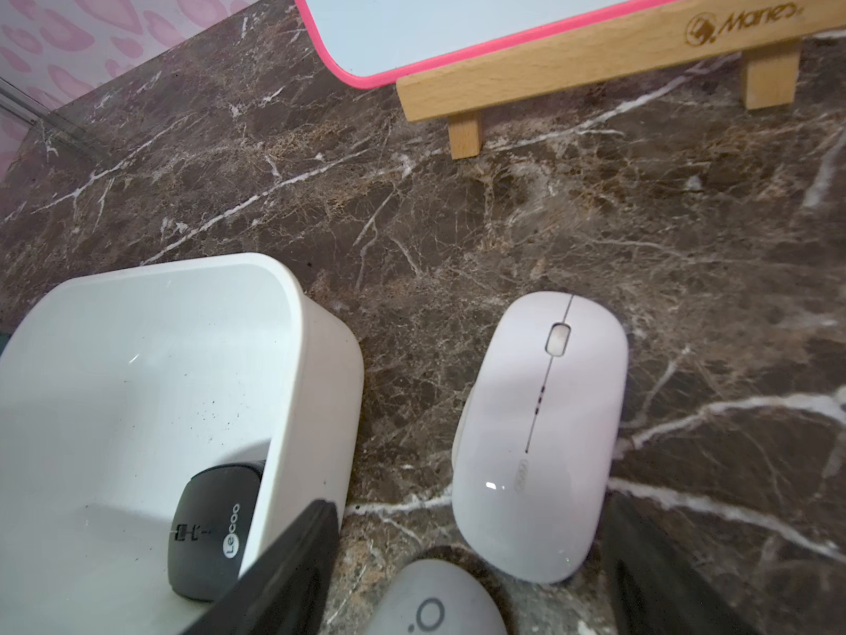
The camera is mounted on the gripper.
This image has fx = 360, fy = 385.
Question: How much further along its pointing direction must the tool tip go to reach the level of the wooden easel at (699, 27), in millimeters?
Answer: 110 mm

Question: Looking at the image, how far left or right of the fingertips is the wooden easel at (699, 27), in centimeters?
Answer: right by 9.1 cm

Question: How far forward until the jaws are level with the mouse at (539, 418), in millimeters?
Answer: 44 mm

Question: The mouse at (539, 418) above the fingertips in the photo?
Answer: yes

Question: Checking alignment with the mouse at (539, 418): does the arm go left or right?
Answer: right

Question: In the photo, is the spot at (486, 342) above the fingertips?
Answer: yes

